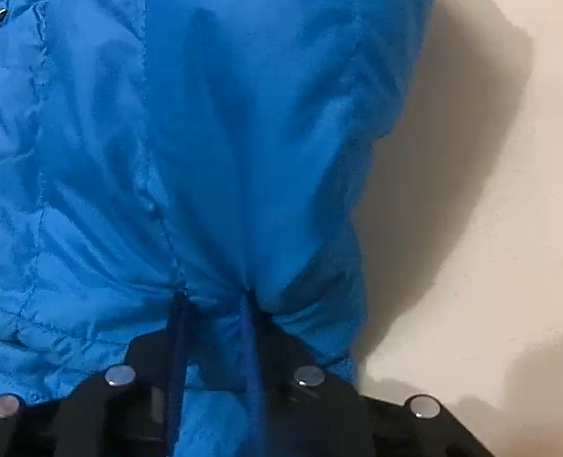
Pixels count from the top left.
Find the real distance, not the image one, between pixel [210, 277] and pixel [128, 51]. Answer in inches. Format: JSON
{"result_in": 2.9}
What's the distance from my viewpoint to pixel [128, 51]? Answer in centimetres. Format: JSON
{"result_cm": 9.8}
